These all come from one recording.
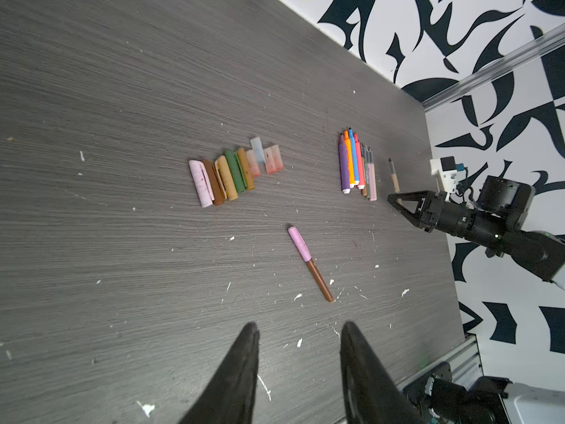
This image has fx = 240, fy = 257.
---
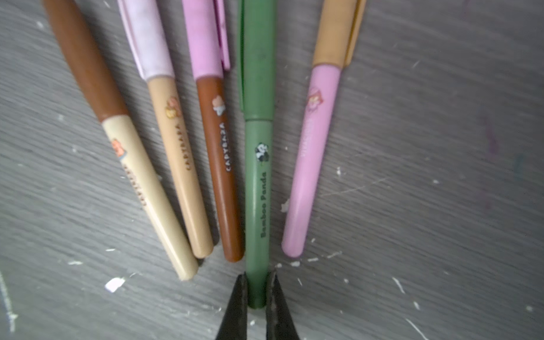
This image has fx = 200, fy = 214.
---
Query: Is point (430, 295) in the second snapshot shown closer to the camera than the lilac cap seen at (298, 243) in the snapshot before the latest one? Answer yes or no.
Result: Yes.
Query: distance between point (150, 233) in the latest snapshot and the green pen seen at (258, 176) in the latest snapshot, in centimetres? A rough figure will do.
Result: ~7 centimetres.
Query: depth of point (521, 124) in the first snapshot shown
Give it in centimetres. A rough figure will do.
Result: ~62 centimetres.
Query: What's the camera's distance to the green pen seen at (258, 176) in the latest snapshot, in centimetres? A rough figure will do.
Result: ~8 centimetres.
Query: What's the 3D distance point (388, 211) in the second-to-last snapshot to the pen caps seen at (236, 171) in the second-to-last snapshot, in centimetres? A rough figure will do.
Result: ~39 centimetres.
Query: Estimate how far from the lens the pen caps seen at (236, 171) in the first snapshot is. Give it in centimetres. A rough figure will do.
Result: ~34 centimetres.
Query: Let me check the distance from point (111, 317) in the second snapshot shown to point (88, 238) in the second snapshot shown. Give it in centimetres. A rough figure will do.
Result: ~4 centimetres.
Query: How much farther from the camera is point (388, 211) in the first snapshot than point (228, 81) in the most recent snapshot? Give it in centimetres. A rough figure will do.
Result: 46 centimetres.
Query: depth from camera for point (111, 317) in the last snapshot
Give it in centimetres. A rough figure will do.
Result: ~10 centimetres.
